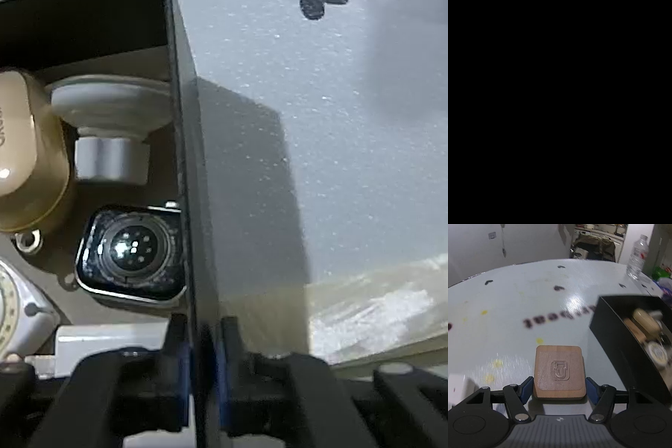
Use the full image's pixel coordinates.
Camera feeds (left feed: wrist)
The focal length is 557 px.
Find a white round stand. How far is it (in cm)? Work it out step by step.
Pixel: (113, 107)
Endpoints: (108, 182), (111, 76)
Apparent size = √((111 - 108)² + (182 - 76)²) = 106 px
Actual size ≈ 3.9 cm
Distance from the camera = focal length · actual size / apparent size = 557 · 3.9 / 106 = 20.5 cm
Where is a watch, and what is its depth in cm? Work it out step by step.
Pixel: (131, 249)
Endpoints: (129, 301), (132, 209)
Apparent size = √((132 - 129)² + (301 - 209)²) = 92 px
Actual size ≈ 3.5 cm
Distance from the camera = focal length · actual size / apparent size = 557 · 3.5 / 92 = 21.2 cm
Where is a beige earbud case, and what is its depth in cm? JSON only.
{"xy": [16, 152], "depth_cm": 20.0}
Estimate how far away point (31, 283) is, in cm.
20.4
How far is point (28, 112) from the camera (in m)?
0.21
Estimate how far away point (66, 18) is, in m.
0.21
